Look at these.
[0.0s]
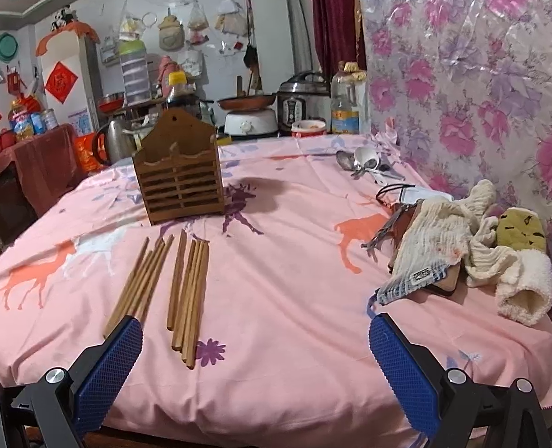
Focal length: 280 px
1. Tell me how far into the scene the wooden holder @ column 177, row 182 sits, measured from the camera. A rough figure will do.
Approximately 45 centimeters.
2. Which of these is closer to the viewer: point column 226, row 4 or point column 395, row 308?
The nearer one is point column 395, row 308.
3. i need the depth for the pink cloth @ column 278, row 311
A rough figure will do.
Maybe 28 centimeters.
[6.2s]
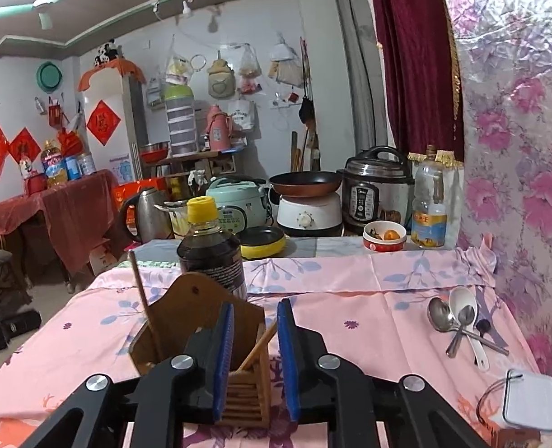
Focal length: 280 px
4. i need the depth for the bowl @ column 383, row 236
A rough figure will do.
Roughly 71 centimeters from the viewpoint.
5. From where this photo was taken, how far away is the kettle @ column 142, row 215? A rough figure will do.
The camera is 100 centimeters from the kettle @ column 142, row 215.
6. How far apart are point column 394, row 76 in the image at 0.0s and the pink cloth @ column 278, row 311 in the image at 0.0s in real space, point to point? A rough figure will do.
Around 70 centimeters.
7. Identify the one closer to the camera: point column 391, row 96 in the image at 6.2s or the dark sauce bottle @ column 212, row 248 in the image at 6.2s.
Should be the dark sauce bottle @ column 212, row 248 in the image at 6.2s.
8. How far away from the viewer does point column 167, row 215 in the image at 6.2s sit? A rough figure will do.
It's roughly 104 centimeters from the lens.
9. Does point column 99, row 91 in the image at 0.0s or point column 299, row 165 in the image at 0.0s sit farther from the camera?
Point column 99, row 91 in the image at 0.0s is more distant.
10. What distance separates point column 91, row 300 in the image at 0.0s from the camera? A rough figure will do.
Estimated at 30 centimeters.
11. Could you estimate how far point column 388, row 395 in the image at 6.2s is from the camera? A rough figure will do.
It's about 6 centimeters away.
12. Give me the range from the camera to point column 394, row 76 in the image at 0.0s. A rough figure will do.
About 64 centimeters.
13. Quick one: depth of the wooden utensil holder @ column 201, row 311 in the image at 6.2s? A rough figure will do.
Somewhere near 29 centimeters.
